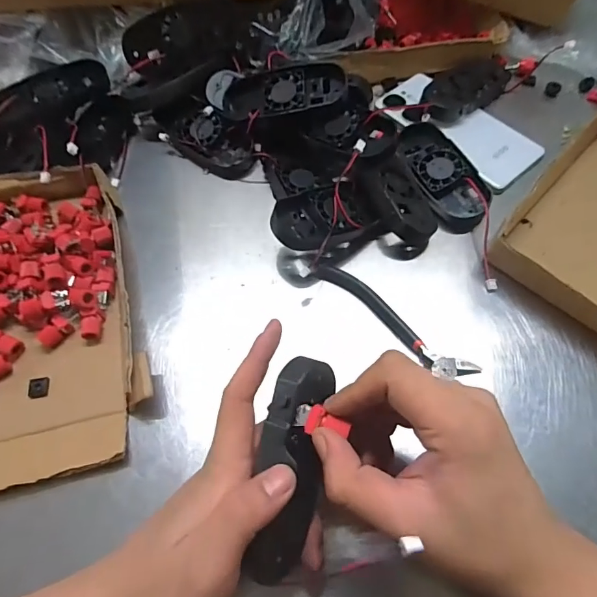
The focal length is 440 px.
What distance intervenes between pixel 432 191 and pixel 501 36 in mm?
233

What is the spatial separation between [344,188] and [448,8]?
326mm

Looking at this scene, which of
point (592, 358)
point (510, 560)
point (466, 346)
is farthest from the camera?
point (466, 346)

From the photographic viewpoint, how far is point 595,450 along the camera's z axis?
293 mm

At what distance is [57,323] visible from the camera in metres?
0.337

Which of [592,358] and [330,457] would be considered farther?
[592,358]

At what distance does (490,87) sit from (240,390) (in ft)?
1.326

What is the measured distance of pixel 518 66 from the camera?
0.483 m

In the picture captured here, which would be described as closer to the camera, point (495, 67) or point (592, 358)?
point (592, 358)

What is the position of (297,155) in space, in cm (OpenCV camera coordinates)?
(-0.1, -13.4, 41.0)

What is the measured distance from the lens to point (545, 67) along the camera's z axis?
19.15 inches

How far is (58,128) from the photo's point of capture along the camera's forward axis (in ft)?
1.421

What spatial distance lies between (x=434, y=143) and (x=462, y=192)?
6.1cm

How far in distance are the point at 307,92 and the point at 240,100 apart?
0.220ft

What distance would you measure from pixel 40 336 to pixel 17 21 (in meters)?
0.368

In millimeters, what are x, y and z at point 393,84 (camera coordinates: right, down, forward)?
(104, -234, 480)

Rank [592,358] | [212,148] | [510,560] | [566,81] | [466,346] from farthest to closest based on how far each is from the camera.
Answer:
1. [566,81]
2. [212,148]
3. [466,346]
4. [592,358]
5. [510,560]

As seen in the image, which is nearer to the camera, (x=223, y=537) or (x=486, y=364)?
(x=223, y=537)

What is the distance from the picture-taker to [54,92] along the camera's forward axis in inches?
16.85

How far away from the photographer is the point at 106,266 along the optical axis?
0.358 m

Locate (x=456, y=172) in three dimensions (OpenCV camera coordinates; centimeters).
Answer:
(14.2, -11.3, 39.6)

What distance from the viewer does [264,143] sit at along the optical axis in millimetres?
416

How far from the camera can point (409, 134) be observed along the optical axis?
0.437 m
